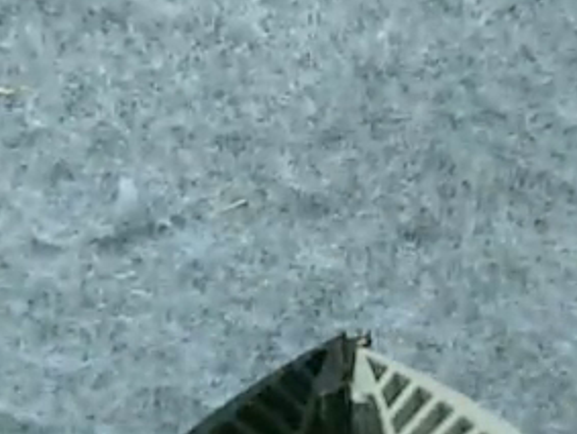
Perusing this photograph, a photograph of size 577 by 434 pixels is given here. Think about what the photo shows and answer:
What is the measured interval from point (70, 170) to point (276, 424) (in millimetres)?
59

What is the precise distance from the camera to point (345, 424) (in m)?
0.118

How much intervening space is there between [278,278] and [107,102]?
3.9 centimetres

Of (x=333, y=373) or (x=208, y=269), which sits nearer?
(x=333, y=373)

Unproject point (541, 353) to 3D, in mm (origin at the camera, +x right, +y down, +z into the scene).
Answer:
(36, 20, 129)

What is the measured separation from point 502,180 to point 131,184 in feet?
0.187

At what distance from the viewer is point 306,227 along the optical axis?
5.49 inches

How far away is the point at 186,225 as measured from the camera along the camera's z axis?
5.66 inches

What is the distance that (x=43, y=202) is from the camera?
0.489ft

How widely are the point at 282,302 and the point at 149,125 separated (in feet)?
0.114

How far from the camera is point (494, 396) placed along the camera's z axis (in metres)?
0.130

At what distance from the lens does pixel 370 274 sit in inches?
5.36

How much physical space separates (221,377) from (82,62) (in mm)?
54

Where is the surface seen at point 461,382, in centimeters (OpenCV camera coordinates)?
(2.5, 2.4, 13.1)

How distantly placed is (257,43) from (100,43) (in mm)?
25

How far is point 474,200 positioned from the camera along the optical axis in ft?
0.439

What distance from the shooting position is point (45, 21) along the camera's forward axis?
153 millimetres

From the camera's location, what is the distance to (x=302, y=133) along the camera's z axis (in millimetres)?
141

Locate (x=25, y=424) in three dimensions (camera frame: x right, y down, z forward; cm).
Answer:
(-3.9, 3.2, 14.6)

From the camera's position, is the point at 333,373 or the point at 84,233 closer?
the point at 333,373
